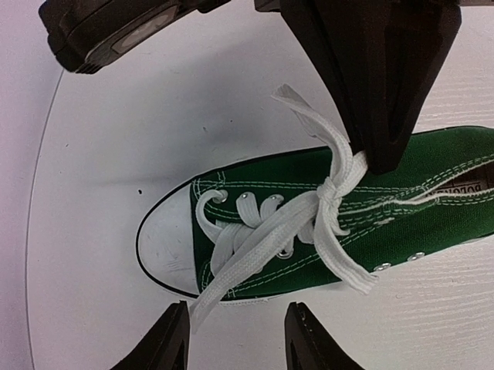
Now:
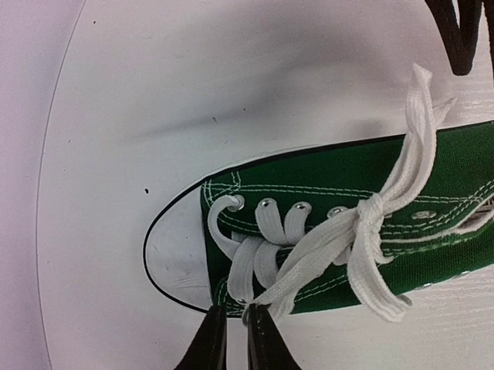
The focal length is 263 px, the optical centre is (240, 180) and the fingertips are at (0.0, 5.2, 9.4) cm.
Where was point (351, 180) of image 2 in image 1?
[316, 177]
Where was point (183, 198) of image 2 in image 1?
[175, 193]
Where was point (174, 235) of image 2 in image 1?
[165, 224]
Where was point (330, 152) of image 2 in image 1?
[301, 155]
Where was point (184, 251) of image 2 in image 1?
[174, 238]
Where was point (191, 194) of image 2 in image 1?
[182, 190]
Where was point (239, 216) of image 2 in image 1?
[223, 206]
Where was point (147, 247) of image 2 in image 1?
[140, 235]
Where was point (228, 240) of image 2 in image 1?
[213, 226]
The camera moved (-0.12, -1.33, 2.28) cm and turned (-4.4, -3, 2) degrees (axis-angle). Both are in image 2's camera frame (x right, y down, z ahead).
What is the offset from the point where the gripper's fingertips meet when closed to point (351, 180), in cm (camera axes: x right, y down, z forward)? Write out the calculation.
Same point in image 1: (316, 177)
Lens distortion: small
Corrected for the turn = (316, 177) rotated by (4.4, 3, -2) degrees = (331, 154)
Shift in y = 154 − 180 = -26 px
Pixels from centre = 154 − 180 = -26 px
Depth = (focal length × move down − pixels from centre × move ahead) ÷ shift = (263 × (-1.33) − (-26) × 2.28) ÷ (-26) = (-349.79 − (-59.28)) ÷ (-26) = -290.51 ÷ (-26) = 11.2 cm
Right of the camera ≈ 5.0 cm
Down from the camera ≈ 0.0 cm
From the fingertips = (right, down, depth) − fingertips = (5.0, 0.0, 11.2) − (0.0, 5.2, 9.4) = (5.0, -5.2, 1.8) cm
Between the fingers? no
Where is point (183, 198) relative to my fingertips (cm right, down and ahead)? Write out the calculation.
Same point in image 1: (175, 193)
Lens distortion: small
Corrected for the turn = (175, 193) rotated by (4.4, 3, -2) degrees = (190, 175)
Shift in y = 175 − 198 = -23 px
Pixels from centre = 175 − 180 = -5 px
Depth = (focal length × move down − pixels from centre × move ahead) ÷ shift = (263 × (-1.33) − (-5) × 2.28) ÷ (-23) = (-349.79 − (-11.4)) ÷ (-23) = -338.39 ÷ (-23) = 14.7 cm
Right of the camera = (x − centre x) × depth ÷ focal length = (183 − 240) × 14.7 ÷ 263 = -3.2 cm
Down from the camera = (y − centre y) × depth ÷ focal length = (198 − 180) × 14.7 ÷ 263 = 1.0 cm
From the fingertips = (right, down, depth) − fingertips = (-3.2, 1.0, 14.7) − (0.0, 5.2, 9.4) = (-3.2, -4.2, 5.3) cm
Between the fingers? no
